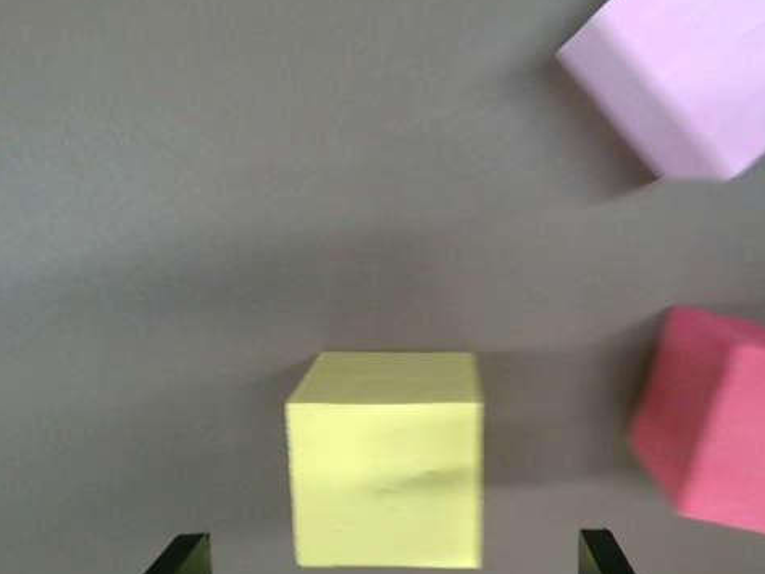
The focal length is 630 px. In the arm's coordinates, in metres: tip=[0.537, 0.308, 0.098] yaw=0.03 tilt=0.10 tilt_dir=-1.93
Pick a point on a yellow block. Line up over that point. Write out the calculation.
Yellow block: pixel (384, 424)
Going straight down, the gripper lands at: (406, 472)
Gap right in the picture ≈ -0.006 m
Gap up in the picture ≈ 0.017 m
Picture right, in the arm's axes = (cos(yaw), sin(yaw)) = (cos(0.03), sin(0.03)) = (1.000, 0.030)
Picture up, in the arm's axes = (-sin(yaw), cos(yaw)) = (-0.030, 1.000)
Move = gap right × picture right + gap up × picture up = -0.006 × (1.000, 0.030) + 0.017 × (-0.030, 1.000) = (-0.007, 0.017) m
New position = tip + move = (0.537, 0.308) + (-0.007, 0.017) = (0.530, 0.325) m
Distance to move = √((-0.007)² + 0.017²) = 0.018 m
Lined up already (within 0.02 m)? 0.018 < 0.02, so yes
